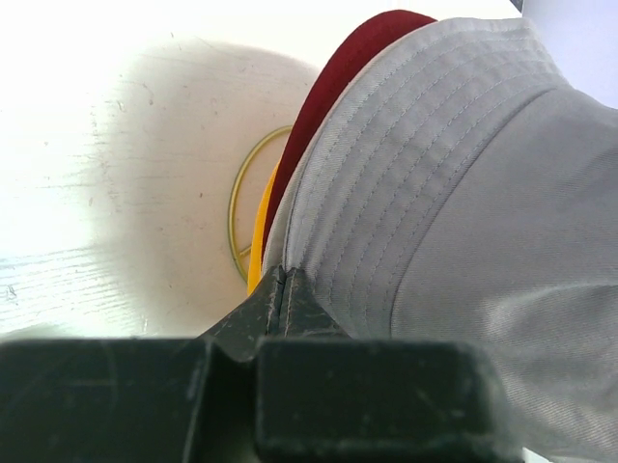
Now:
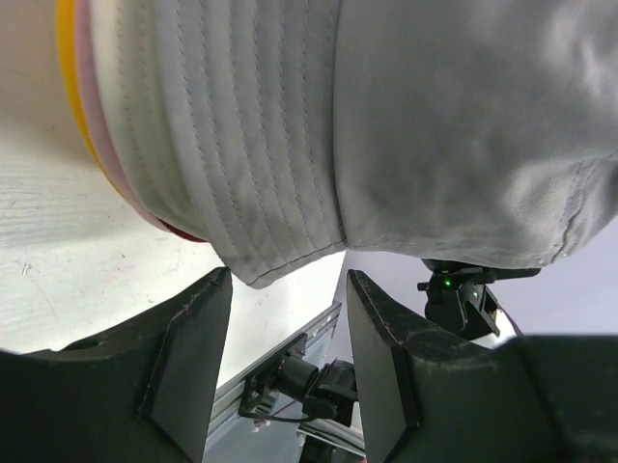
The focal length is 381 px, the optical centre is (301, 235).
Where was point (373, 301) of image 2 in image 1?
on the gripper
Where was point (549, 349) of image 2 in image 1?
on the gripper
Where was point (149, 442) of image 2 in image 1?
on the gripper
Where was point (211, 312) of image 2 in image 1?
on the gripper
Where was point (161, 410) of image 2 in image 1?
on the gripper
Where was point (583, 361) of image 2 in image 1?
on the gripper
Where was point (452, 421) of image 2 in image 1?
on the gripper
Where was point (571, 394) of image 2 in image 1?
on the gripper
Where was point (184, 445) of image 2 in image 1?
on the gripper
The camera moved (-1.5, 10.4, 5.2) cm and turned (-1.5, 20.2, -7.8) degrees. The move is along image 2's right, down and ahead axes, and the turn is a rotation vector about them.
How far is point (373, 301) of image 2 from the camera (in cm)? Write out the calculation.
In image 1: it moves with the camera, so can't triangulate
Depth by eye ~ 10.6 cm
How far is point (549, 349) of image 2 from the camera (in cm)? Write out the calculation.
In image 1: it moves with the camera, so can't triangulate
Depth by eye ~ 3.4 cm
